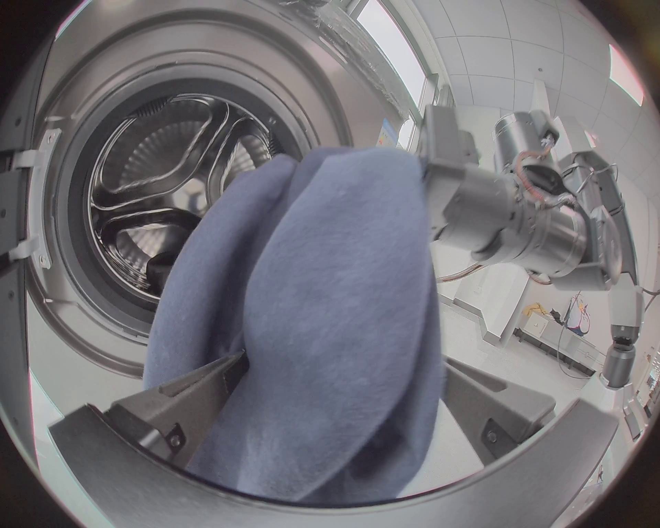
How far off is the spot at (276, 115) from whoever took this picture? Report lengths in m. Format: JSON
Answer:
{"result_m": 0.161}
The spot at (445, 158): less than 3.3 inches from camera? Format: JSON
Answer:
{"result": true}
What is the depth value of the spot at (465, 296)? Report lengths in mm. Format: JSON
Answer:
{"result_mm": 2057}
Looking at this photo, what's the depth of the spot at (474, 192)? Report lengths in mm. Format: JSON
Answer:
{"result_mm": 70}
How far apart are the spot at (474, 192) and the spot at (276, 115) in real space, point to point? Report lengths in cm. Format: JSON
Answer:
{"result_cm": 20.7}
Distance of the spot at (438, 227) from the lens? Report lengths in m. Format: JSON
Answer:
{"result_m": 0.086}
